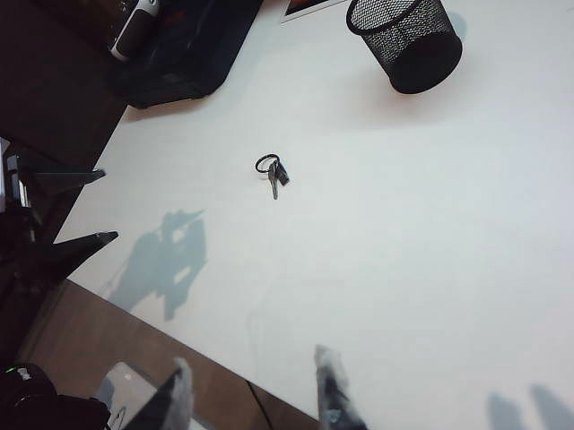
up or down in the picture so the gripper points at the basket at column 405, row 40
Up

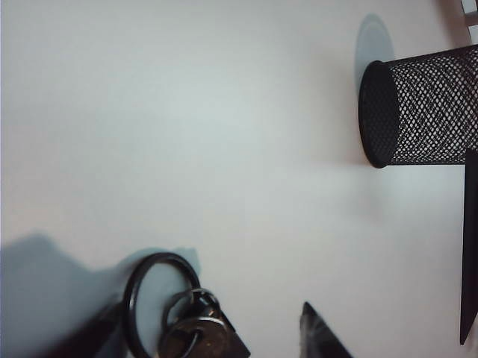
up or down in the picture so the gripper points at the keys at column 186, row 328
Down

